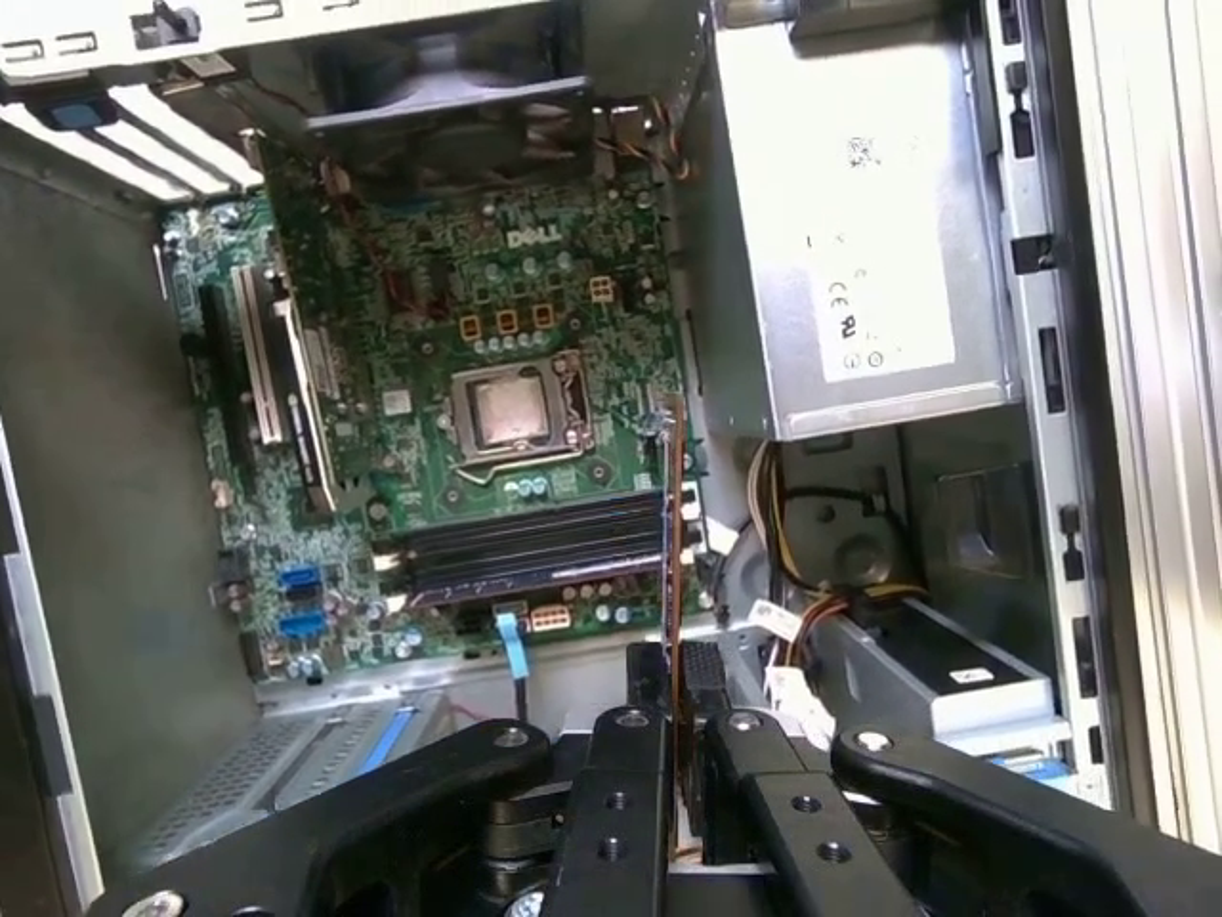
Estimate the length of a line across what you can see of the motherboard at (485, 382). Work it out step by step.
Real size ≈ 24.5 cm
Edge pixels: (201, 424), (681, 354)
Size in the image = √((681 - 201)² + (424 - 354)²) = 485 px
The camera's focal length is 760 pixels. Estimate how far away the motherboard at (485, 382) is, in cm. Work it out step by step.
Distance = focal length × real size / size in the image = 760 × 24.5 / 485 = 38.4 cm
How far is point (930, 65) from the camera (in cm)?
23.5
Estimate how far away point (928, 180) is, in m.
0.237
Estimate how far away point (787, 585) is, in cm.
39.3
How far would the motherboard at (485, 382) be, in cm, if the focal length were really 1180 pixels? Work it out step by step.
Distance = focal length × real size / size in the image = 1180 × 24.5 / 485 = 59.6 cm
